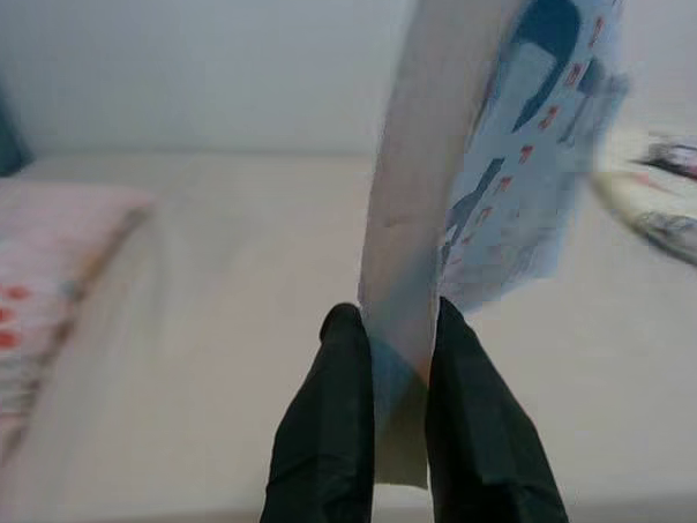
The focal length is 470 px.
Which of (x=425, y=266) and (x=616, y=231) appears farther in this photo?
(x=616, y=231)

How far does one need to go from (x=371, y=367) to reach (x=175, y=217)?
2.999 ft

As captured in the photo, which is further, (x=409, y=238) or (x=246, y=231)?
(x=246, y=231)

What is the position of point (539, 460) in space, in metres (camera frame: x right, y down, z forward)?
(0.026, 0.027, 0.065)

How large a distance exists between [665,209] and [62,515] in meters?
1.022

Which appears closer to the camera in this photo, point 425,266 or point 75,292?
point 425,266

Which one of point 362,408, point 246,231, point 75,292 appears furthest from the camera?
point 246,231

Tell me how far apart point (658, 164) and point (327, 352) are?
1.199 meters

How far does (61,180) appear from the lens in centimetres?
100.8

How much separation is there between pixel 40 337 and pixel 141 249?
27.7cm

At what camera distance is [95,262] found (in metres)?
0.783

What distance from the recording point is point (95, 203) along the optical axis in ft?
2.688

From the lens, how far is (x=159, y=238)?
34.29 inches

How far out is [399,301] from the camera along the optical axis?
0.239 ft

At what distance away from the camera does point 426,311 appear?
7.2 centimetres

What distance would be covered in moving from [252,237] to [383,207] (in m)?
0.822

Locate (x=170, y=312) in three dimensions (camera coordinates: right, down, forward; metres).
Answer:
(-0.274, 0.078, 0.732)

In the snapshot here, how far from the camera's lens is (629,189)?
3.052ft

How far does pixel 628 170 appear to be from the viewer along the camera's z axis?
0.983 metres

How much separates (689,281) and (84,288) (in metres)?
1.007

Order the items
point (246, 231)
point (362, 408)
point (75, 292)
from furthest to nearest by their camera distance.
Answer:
point (246, 231), point (75, 292), point (362, 408)

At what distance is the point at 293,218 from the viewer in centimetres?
91.7

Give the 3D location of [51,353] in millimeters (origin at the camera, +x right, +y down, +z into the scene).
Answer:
(-399, 124, 639)
